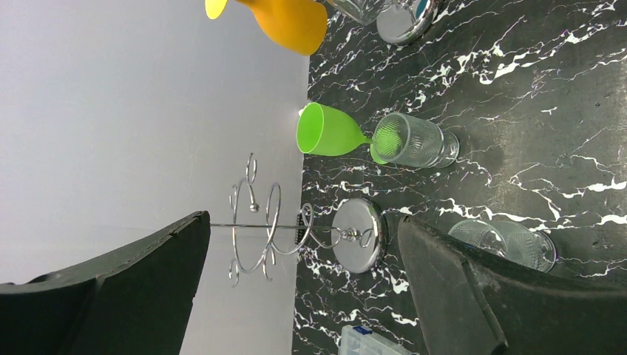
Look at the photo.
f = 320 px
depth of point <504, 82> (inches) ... 16.5
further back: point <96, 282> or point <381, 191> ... point <381, 191>
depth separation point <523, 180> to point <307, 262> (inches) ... 15.8
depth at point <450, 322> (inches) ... 3.8
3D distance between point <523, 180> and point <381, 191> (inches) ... 9.6
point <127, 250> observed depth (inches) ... 3.8
